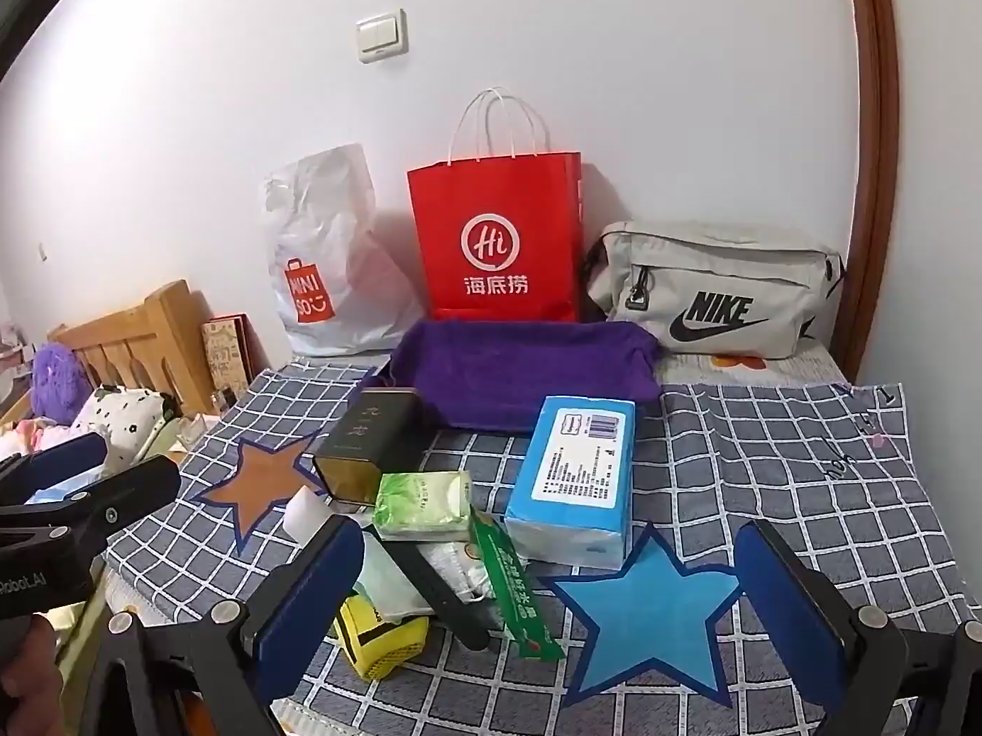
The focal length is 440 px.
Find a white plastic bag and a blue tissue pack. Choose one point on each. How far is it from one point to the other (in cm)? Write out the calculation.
White plastic bag: pixel (341, 291), depth ≈ 56.3 cm
Blue tissue pack: pixel (570, 502), depth ≈ 32.1 cm
Gap across the image ≈ 38.7 cm
Depth gap = 56.3 - 32.1 = 24.2 cm
Distance = √(gap across the image² + depth gap²) = √(38.7² + 24.2²) = 45.6 cm
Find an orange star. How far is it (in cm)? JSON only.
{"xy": [266, 476], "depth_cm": 42.9}
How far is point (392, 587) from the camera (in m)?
0.28
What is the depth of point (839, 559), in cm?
29.9
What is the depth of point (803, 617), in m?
0.07
